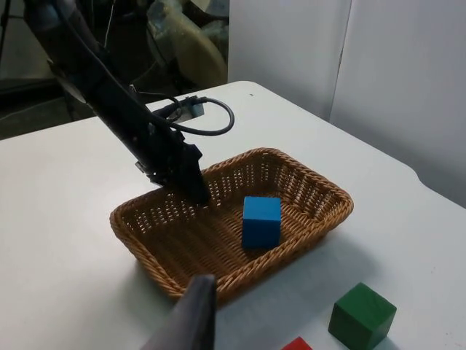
Tell me which of the green cube at column 362, row 316 and the blue cube at column 261, row 221 is more distant from the lens.
the blue cube
Quick check: width of the blue cube at column 261, row 221?
5.0 centimeters
The blue cube at column 261, row 221: how long?
7.2 centimeters
how far away is the blue cube at column 261, row 221 from the green cube at column 362, row 316
17.2 centimeters
